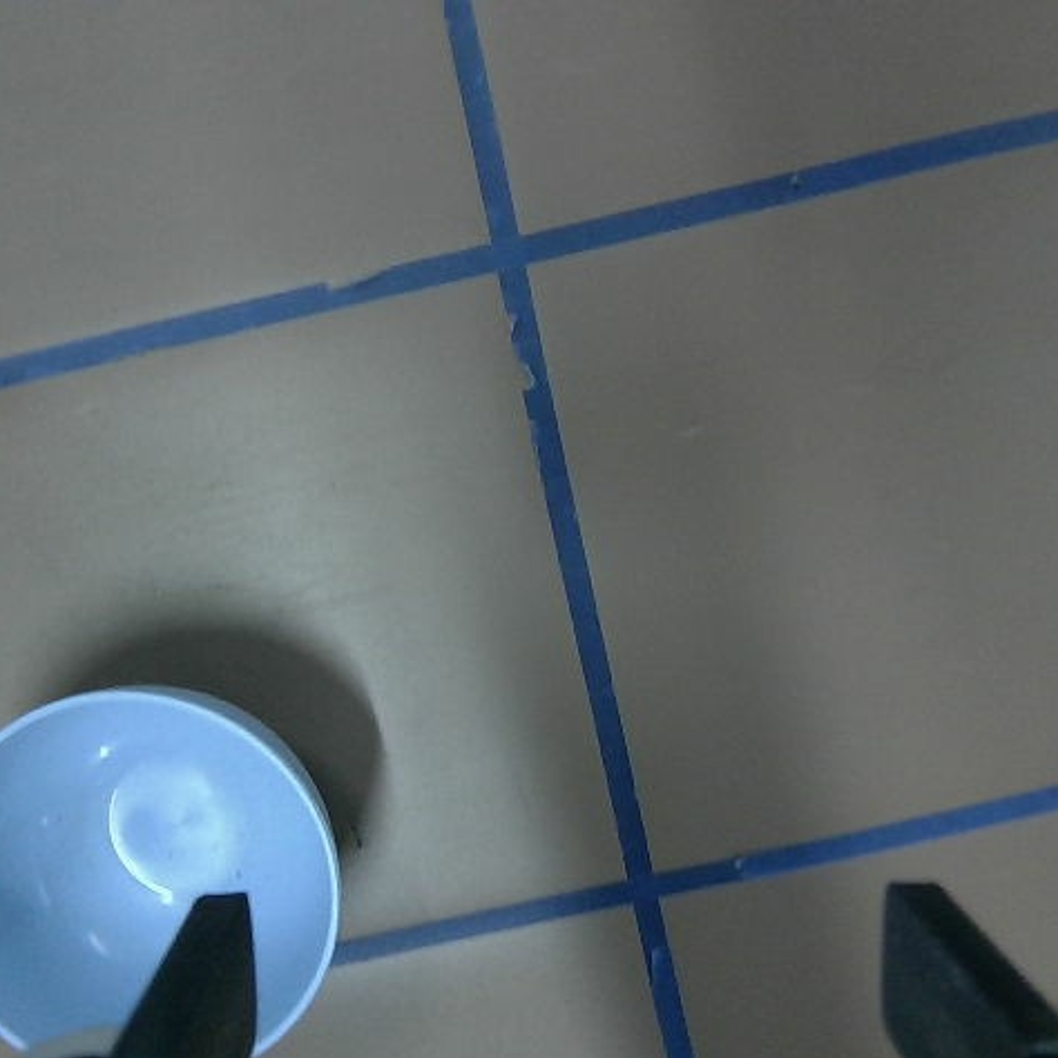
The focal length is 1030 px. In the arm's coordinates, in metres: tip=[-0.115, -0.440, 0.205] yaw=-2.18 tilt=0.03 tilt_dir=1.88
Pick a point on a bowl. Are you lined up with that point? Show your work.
Bowl: at (121, 804)
Going straight down, the gripper lands at: (527, 620)
Error right in the image ≈ -0.151 m
Error up in the image ≈ -0.069 m
Image right, in the arm's axes = (cos(yaw), sin(yaw)) = (cos(-2.18), sin(-2.18)) = (-0.572, -0.820)
Image up, in the arm's axes = (-sin(yaw), cos(yaw)) = (0.820, -0.572)
Move = error right * image right + error up * image up = -0.151 * (-0.572, -0.820) + (-0.069) * (0.820, -0.572) = (0.030, 0.163) m
New position = tip + move = (-0.115, -0.440) + (0.030, 0.163) = (-0.085, -0.277) m
Length of the move = sqrt(0.030^2 + 0.163^2) = 0.166 m
Lined up (within 0.02 m)? 0.166 >= 0.02, so no
